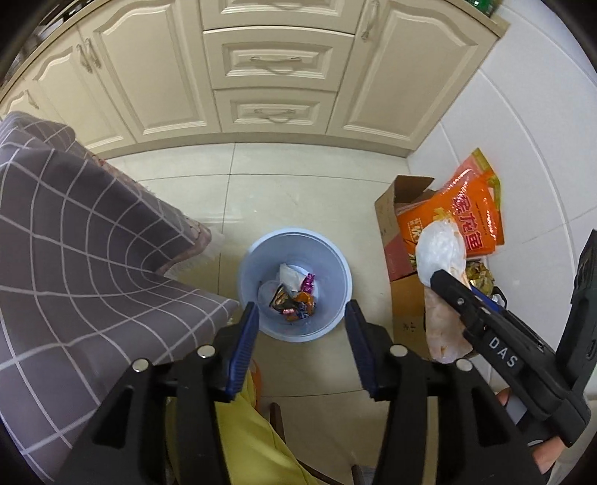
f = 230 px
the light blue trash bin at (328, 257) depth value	54.9 cm
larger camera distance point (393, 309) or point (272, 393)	point (393, 309)
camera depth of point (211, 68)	48.2 cm
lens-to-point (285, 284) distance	69.7 cm
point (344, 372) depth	67.6 cm
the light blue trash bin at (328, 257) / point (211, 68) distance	65.0 cm
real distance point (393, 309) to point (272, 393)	49.9 cm
